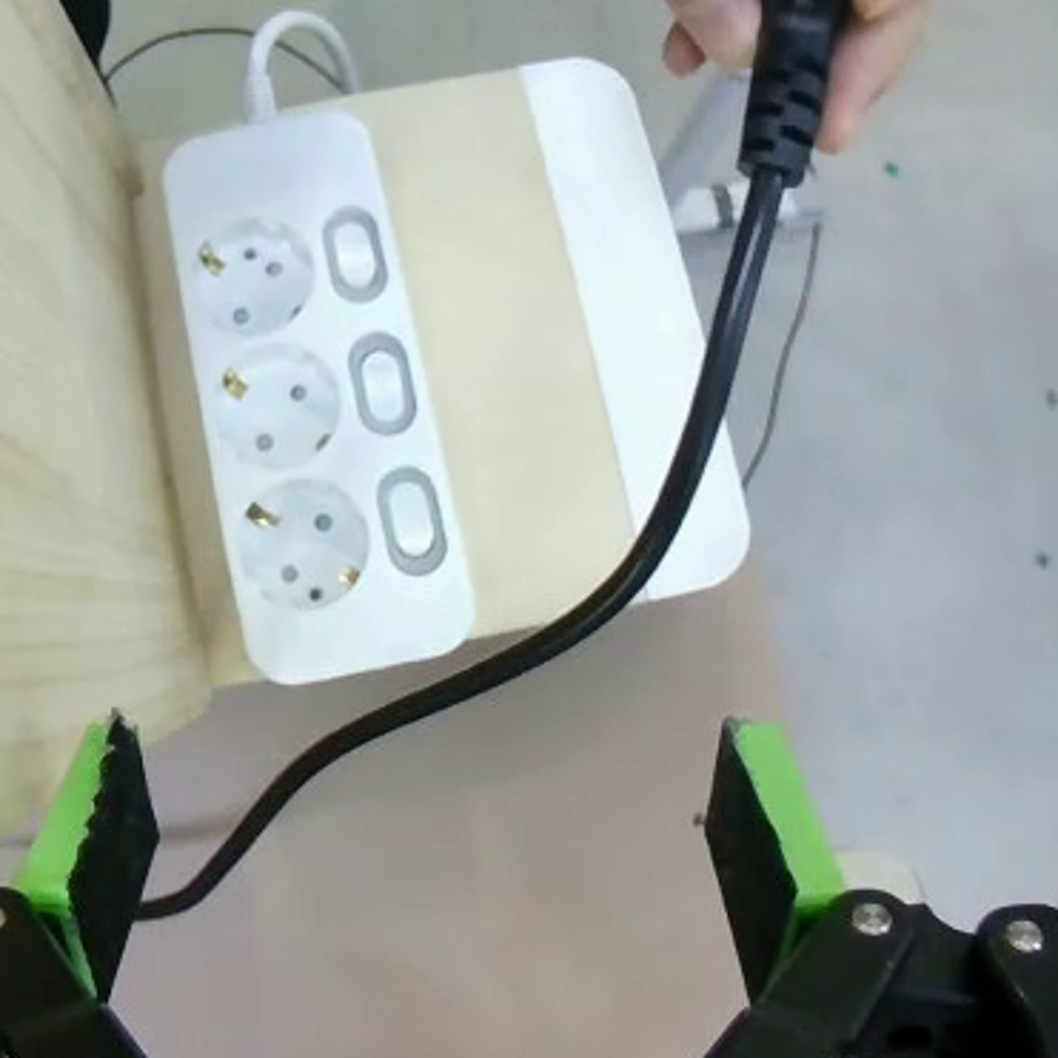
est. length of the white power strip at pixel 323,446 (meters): 0.172
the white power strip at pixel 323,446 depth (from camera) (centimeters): 30.2
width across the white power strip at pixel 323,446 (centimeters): 6.6
